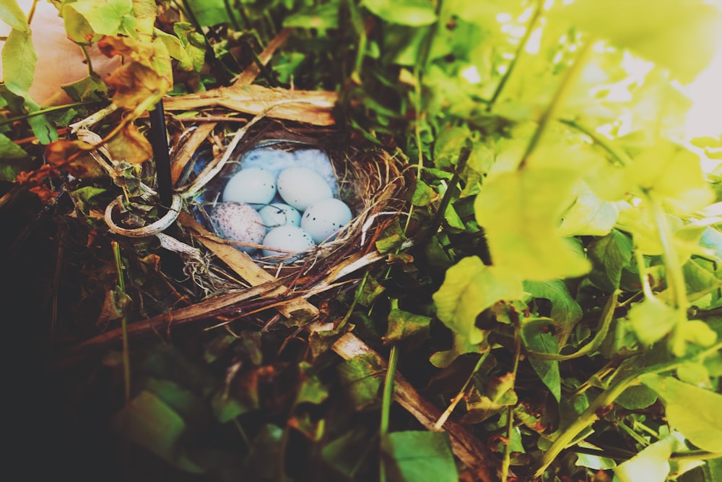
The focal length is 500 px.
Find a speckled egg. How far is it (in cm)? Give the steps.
Pixel: (239, 224)
Opposite edges: (214, 207), (262, 239)
Size in the image = sqrt((262 - 214)**2 + (239 - 207)**2) = 58 px
Real size ~ 2.0 cm
Distance = focal length * real size / size in the image = 500 * 2.0 / 58 = 17.2 cm
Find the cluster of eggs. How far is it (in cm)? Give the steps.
Pixel: (281, 203)
Opposite edges: (211, 212), (343, 201)
Size in the image = sqrt((343 - 211)**2 + (212 - 201)**2) = 132 px
Real size ~ 4.9 cm
Distance = focal length * real size / size in the image = 500 * 4.9 / 132 = 18.6 cm
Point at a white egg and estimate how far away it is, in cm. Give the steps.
Pixel: (302, 187)
Opposite edges: (278, 182), (332, 194)
Size in the image = sqrt((332 - 278)**2 + (194 - 182)**2) = 55 px
Real size ~ 2.1 cm
Distance = focal length * real size / size in the image = 500 * 2.1 / 55 = 19.1 cm
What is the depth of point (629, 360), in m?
0.12
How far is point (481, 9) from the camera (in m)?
0.08
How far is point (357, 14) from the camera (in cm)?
8.6
